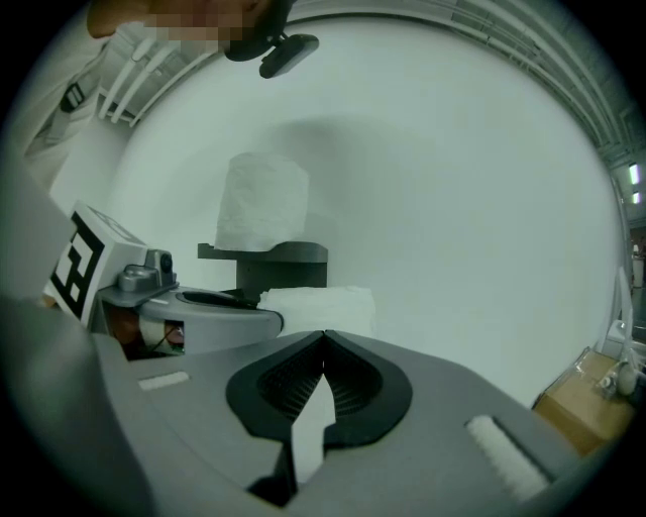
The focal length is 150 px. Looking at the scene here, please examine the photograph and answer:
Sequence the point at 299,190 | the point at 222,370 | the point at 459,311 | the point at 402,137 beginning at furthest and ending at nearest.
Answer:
the point at 402,137
the point at 459,311
the point at 299,190
the point at 222,370

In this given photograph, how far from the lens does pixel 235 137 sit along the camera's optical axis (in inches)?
11.06

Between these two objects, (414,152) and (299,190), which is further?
(414,152)

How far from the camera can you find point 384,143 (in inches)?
8.92

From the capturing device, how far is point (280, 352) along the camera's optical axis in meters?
0.072

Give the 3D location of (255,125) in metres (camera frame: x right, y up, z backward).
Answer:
(-0.160, 0.305, -0.273)

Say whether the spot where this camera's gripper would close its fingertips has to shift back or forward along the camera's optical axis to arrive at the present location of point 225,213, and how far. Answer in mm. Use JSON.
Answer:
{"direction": "forward", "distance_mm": 28}

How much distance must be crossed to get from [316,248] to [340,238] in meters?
0.082

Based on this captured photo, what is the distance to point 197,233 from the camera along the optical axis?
0.923 feet

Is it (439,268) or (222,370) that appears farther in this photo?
(439,268)

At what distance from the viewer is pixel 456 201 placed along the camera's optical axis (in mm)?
202

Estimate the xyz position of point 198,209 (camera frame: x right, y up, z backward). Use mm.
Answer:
(-291, 108, -285)

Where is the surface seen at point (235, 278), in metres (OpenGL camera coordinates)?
(-0.166, -0.041, -0.260)

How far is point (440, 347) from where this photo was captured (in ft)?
0.642

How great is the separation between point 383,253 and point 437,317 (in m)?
0.138

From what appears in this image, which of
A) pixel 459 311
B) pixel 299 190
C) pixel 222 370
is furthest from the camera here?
pixel 459 311

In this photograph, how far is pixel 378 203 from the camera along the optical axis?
0.226m

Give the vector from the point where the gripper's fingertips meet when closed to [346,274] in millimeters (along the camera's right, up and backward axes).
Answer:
(41, 26, -123)

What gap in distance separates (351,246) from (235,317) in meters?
0.180

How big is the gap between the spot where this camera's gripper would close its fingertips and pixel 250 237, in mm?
98

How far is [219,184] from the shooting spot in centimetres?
27.7

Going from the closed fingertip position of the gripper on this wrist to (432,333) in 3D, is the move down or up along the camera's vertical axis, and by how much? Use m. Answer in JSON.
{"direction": "down", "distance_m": 0.072}

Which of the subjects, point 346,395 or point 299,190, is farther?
point 299,190

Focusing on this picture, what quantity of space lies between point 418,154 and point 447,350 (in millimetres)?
343

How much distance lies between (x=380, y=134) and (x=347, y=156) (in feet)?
0.260

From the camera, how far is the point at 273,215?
0.141 m

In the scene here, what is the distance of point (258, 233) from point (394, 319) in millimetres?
221
